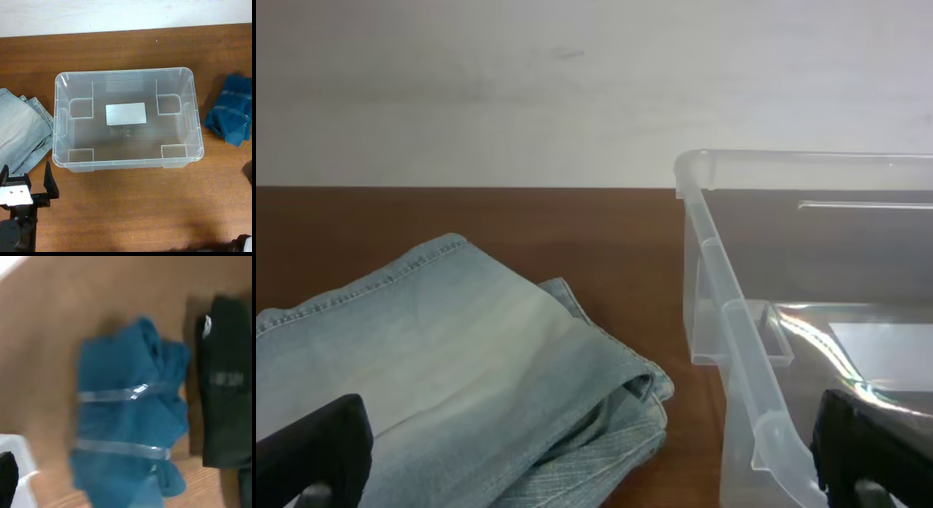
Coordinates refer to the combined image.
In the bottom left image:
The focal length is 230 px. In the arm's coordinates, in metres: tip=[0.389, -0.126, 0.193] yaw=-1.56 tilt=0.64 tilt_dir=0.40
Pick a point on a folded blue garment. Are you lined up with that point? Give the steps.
Folded blue garment: pixel (127, 417)
Spot straight below the gripper: (163, 436)
Offset right in the image ≈ -0.038 m
Offset up in the image ≈ 0.019 m
Image right, in the arm's axes = (cos(yaw), sin(yaw)) = (cos(-1.56), sin(-1.56)) = (0.011, -1.000)
Image up, in the arm's axes = (-sin(yaw), cos(yaw)) = (1.000, 0.011)
Move = offset right × image right + offset up × image up = -0.038 × (0.011, -1.000) + 0.019 × (1.000, 0.011) = (0.019, 0.038) m
Goal = tip + move = (0.389, -0.126) + (0.019, 0.038) = (0.408, -0.088) m
Distance to move = √(0.019² + 0.038²) = 0.042 m
Lined up (within 0.02 m)? 0.042 ≥ 0.02, so no
